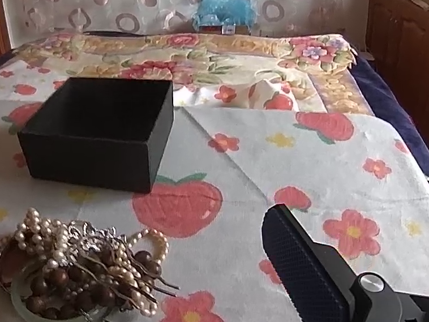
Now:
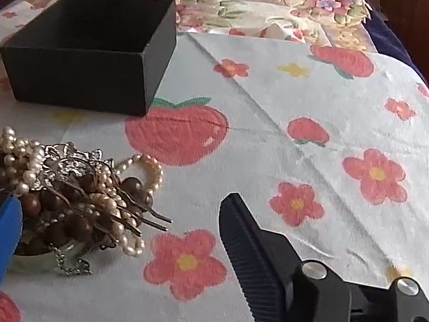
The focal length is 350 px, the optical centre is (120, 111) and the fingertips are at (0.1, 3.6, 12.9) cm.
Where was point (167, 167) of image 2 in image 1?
[171, 240]
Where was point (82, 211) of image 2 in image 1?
[104, 281]
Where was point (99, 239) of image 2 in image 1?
[121, 304]
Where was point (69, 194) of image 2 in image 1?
[92, 267]
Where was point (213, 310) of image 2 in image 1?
out of view
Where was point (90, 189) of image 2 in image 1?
[109, 262]
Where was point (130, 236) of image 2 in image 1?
[145, 300]
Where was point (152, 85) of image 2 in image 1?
[154, 165]
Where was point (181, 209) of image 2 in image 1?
[185, 275]
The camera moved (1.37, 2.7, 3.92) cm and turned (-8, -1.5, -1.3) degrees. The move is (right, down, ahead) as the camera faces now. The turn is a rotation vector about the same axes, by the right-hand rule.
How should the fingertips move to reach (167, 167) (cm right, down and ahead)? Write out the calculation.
Same point in image 1: (171, 240)
Lens distortion: too large to triangulate
Estimated depth ≈ 23.2 cm
Right of the camera = (x − centre x) × depth ÷ focal length = (167 − 120) × 23.2 ÷ 350 = 3.1 cm
Down from the camera = (y − centre y) × depth ÷ focal length = (167 − 111) × 23.2 ÷ 350 = 3.7 cm
Offset = (right, down, depth) − fingertips = (3.1, 3.7, 23.2) − (0.1, 3.6, 12.9) = (3.0, 0.1, 10.3) cm
Is that point where the fingertips would close? no
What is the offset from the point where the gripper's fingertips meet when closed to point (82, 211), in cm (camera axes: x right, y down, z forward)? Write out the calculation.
Same point in image 1: (104, 281)
Lens distortion: large, but it mostly cancels out here
With the camera's turn undone = (104, 281) rotated by (8, 1.5, 1.3) degrees = (111, 224)
Parallax in x = 111 − 82 = 29 px
Pixels from centre = 111 − 120 = -9 px
Depth = (focal length × move right − pixels from centre × move ahead) ÷ parallax = (350 × 1.37 − (-9) × 3.92) ÷ 29 = (479.5 − (-35.28)) ÷ 29 = 514.78 ÷ 29 = 17.8 cm
Right of the camera = (x − centre x) × depth ÷ focal length = (82 − 120) × 17.8 ÷ 350 = -1.9 cm
Down from the camera = (y − centre y) × depth ÷ focal length = (211 − 111) × 17.8 ÷ 350 = 5.1 cm
Offset = (right, down, depth) − fingertips = (-1.9, 5.1, 17.8) − (0.1, 3.6, 12.9) = (-2.0, 1.5, 4.9) cm
Is that point where the fingertips would close? no
